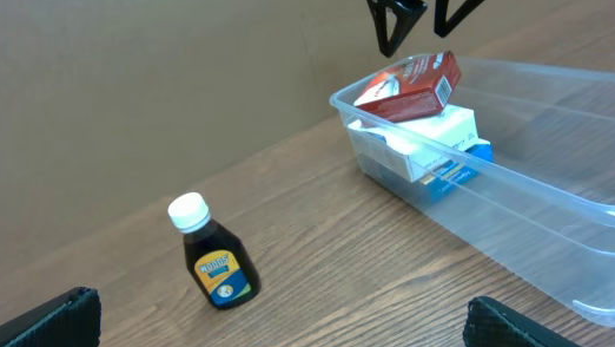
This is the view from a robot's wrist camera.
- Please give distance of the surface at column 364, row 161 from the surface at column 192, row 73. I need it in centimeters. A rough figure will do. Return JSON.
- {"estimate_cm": 28}
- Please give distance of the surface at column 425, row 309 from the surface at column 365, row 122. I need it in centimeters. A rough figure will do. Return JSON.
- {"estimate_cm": 18}
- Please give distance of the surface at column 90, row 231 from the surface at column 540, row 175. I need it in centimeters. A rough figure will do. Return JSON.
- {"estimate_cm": 60}
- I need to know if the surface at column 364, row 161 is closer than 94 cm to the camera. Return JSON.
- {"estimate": true}
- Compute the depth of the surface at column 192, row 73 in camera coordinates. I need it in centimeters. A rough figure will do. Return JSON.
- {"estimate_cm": 54}
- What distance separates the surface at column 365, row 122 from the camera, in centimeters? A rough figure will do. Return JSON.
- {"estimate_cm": 38}
